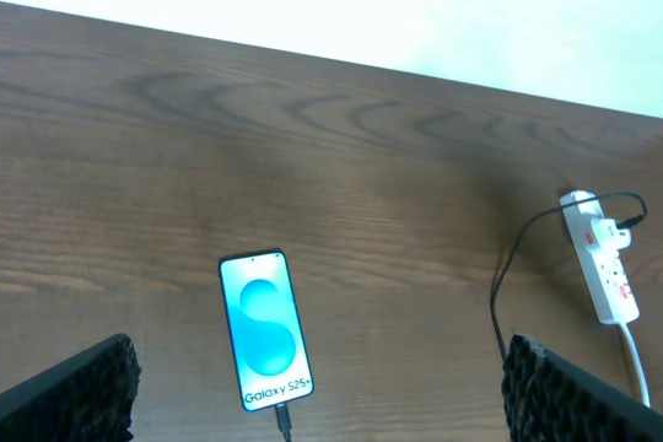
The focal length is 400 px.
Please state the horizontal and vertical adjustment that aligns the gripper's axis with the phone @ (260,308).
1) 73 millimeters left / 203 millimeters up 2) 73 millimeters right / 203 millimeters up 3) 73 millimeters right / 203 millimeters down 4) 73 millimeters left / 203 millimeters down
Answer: 4)
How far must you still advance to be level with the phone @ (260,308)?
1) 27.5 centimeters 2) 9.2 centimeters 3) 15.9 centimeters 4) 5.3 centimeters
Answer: 1)
